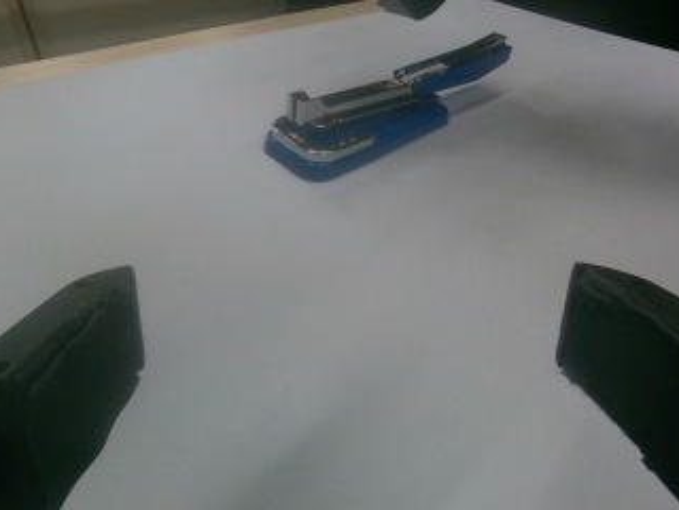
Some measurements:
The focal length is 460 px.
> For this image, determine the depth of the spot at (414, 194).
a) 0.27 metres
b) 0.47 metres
a
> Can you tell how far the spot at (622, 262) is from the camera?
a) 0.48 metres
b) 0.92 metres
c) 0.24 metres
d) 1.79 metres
c
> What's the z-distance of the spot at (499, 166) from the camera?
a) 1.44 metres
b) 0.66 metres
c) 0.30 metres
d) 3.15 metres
c
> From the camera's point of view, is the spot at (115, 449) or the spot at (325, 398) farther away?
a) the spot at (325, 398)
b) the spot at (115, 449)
a
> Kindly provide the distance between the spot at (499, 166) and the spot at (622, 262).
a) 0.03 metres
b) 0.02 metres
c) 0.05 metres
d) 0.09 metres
d
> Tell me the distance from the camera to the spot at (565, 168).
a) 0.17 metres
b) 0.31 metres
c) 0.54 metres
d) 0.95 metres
b
